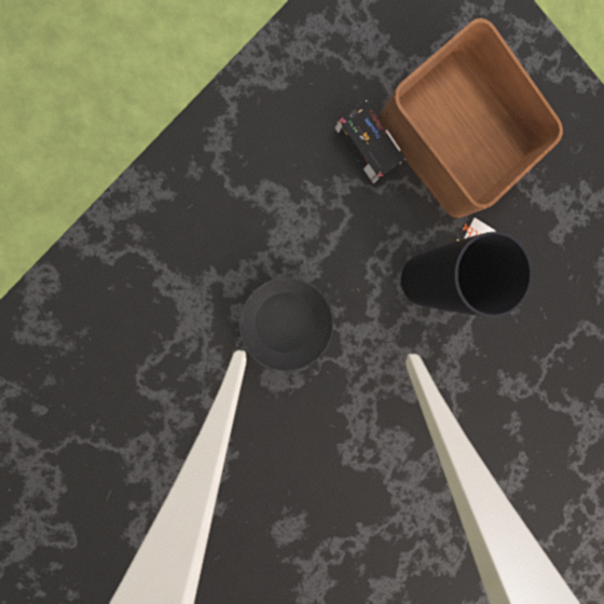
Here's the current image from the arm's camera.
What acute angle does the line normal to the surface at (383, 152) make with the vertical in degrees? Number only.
0
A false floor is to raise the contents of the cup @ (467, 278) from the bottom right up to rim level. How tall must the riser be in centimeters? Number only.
11.6
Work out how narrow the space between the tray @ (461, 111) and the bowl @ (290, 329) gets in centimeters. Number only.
20.2
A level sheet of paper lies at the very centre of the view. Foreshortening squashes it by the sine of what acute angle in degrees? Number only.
82
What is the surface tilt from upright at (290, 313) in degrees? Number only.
90
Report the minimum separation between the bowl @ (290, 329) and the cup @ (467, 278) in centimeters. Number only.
10.3
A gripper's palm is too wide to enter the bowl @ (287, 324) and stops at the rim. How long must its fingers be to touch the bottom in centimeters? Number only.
2.4
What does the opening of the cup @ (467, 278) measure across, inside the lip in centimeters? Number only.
7.6
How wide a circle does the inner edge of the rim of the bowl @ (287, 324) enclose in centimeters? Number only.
10.7
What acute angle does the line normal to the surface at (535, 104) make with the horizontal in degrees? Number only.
0
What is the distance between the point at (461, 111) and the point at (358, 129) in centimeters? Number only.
15.1
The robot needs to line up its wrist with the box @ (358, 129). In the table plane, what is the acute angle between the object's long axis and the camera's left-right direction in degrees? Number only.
52
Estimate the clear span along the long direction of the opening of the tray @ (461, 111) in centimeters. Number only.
16.9
